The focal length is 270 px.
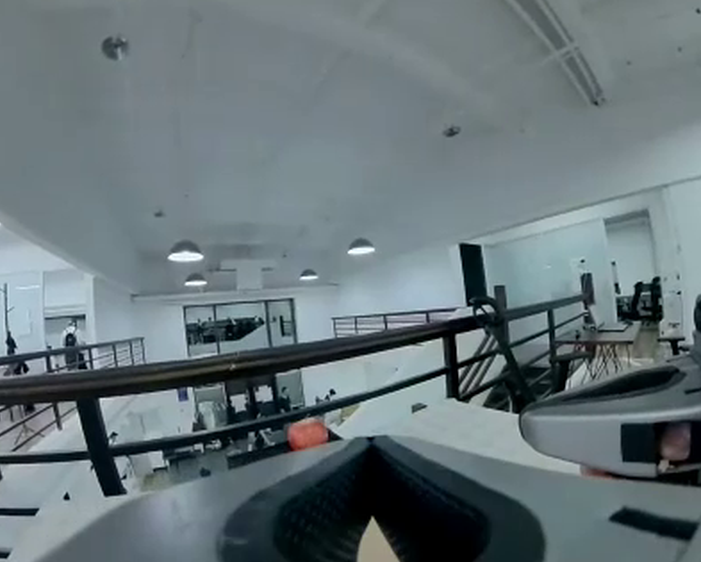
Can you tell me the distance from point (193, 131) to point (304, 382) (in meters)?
6.116

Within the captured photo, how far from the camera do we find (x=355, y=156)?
11.868 ft

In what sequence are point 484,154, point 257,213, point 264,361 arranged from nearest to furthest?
point 264,361
point 484,154
point 257,213

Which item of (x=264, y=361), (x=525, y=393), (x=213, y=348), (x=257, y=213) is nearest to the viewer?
(x=264, y=361)

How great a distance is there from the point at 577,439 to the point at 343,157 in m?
3.972

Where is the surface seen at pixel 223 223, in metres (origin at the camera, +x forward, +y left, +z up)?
(4.494, 2.207, 1.022)

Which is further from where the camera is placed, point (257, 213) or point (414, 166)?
point (257, 213)

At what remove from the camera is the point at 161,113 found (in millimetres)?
2194

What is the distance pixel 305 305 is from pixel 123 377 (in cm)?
519.4

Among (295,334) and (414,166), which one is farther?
(295,334)

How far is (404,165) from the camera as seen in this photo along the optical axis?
12.700 ft

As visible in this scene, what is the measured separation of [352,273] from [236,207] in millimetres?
2713

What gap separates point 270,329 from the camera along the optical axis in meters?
5.724

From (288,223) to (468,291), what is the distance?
3.443m

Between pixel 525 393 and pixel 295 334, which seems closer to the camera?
pixel 525 393

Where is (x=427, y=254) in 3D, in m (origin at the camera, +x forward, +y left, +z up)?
(4.671, -1.354, 0.488)

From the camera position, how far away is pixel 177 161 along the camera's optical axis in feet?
9.454

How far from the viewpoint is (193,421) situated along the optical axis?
5.414m

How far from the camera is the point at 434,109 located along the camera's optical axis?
2890 mm

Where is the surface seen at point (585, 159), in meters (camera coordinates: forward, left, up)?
(2.440, -2.737, 1.511)

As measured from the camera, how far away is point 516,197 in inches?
124.58

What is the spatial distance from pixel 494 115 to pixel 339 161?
2.150 meters

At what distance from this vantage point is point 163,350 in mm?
4811
